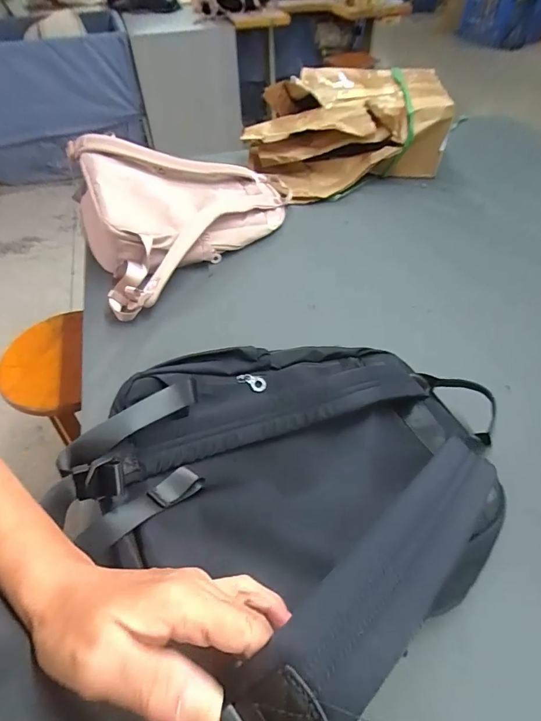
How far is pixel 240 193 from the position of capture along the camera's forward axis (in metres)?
0.839

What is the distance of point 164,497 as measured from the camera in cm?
34.8

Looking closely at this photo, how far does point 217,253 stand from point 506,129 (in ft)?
2.129

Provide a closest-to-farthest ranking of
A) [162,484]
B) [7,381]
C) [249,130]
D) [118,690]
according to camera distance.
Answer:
[118,690] → [162,484] → [7,381] → [249,130]

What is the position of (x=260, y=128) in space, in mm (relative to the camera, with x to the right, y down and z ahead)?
(-23, -523, 904)

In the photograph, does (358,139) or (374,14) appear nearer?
(358,139)

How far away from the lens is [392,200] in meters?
0.810

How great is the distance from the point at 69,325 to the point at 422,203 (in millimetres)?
826

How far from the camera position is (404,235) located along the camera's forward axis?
76.4cm

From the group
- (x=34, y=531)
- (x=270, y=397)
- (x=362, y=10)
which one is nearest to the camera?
(x=34, y=531)

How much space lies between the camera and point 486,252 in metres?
0.740

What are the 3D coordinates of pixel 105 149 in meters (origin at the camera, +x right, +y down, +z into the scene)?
(-0.345, -0.443, 0.838)

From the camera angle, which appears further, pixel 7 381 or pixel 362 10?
pixel 362 10

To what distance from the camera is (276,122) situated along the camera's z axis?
902 millimetres

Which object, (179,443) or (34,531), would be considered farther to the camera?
(179,443)

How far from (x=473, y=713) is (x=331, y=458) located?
0.292 meters

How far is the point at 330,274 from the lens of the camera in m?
0.781

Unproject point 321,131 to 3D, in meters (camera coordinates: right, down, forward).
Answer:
(0.108, -0.480, 0.838)

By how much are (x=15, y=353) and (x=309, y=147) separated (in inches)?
31.42

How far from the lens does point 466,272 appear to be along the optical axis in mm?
727

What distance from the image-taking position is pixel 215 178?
2.864ft

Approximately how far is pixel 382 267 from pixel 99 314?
1.756 ft

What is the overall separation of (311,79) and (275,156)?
194mm
